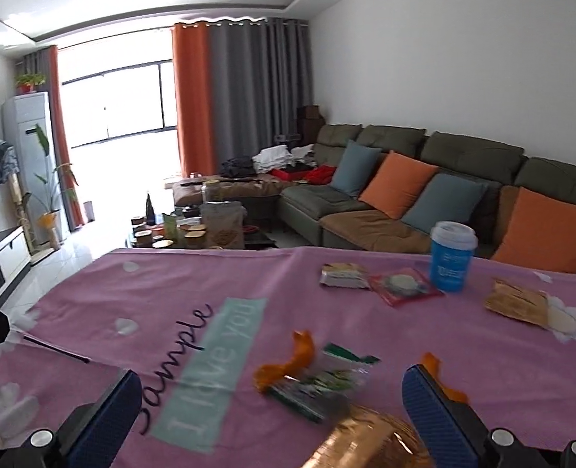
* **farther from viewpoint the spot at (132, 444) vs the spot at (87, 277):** The spot at (87, 277)
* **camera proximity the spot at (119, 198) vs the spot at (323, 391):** The spot at (323, 391)
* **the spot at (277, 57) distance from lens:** 3571 mm
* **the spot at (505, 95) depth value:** 1456 mm
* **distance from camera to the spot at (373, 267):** 418 mm
